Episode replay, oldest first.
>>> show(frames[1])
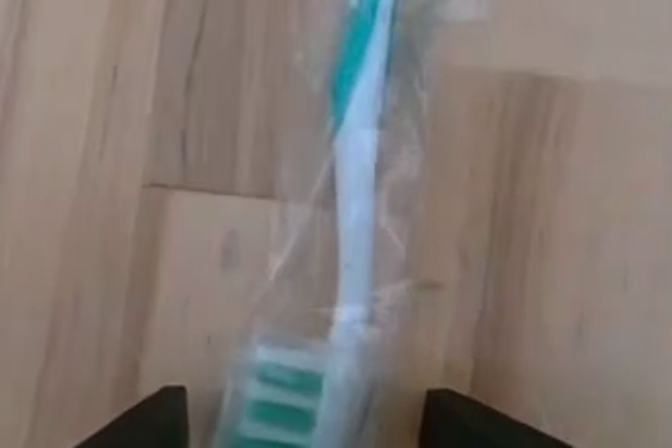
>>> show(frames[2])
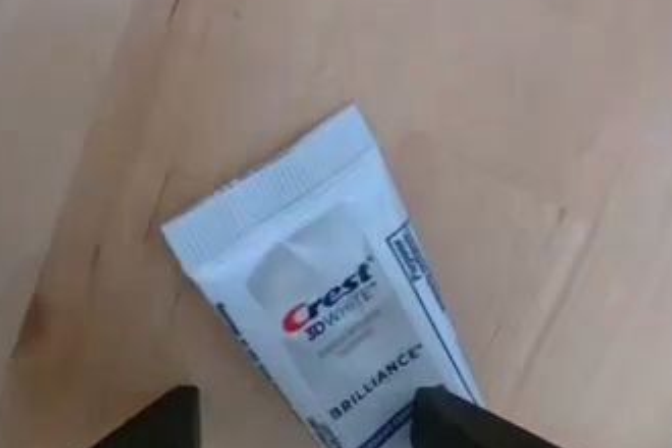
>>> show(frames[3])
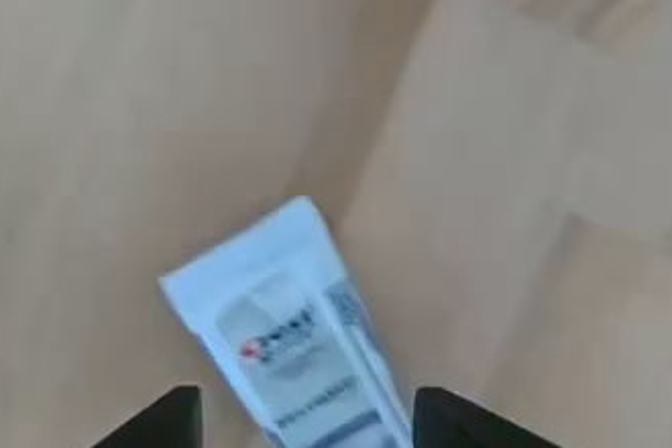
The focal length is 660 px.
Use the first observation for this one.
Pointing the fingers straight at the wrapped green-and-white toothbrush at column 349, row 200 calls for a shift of 1 cm to the right and 4 cm up.
